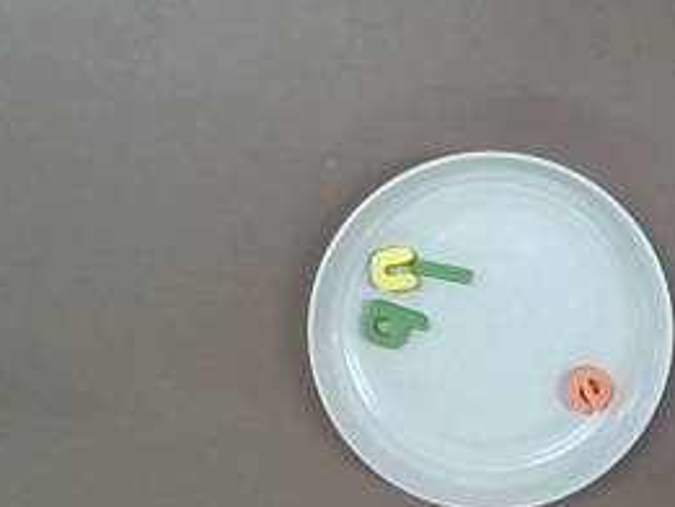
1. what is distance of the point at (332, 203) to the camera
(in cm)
around 57.0 cm
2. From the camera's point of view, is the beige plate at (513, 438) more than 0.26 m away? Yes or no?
yes
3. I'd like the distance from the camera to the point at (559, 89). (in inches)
around 21.4 in
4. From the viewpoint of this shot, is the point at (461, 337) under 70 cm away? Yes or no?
yes
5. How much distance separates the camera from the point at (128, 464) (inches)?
around 23.8 in
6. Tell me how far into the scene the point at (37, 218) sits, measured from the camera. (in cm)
around 60.0 cm
